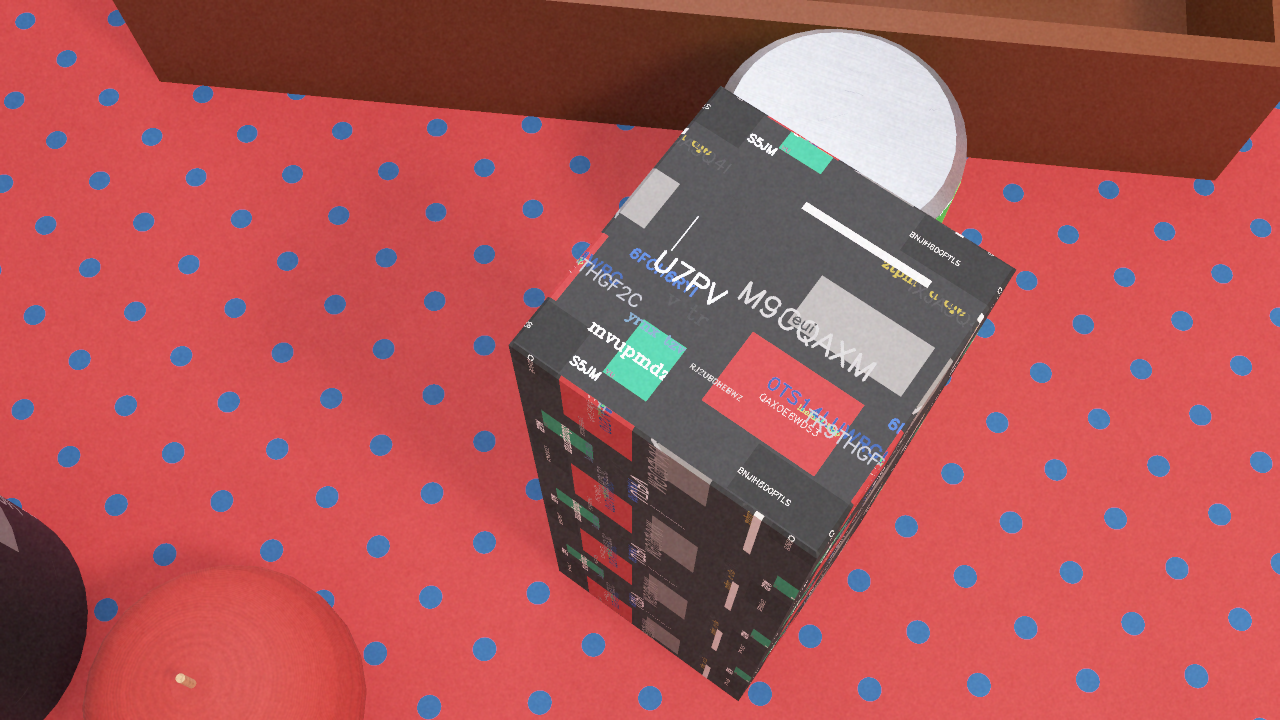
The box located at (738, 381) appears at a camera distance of 270 millimetres.
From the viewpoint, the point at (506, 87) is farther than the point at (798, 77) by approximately 104 millimetres.
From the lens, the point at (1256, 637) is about 459 millimetres away.
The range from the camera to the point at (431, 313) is 499 millimetres.
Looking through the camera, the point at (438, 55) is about 495 millimetres away.
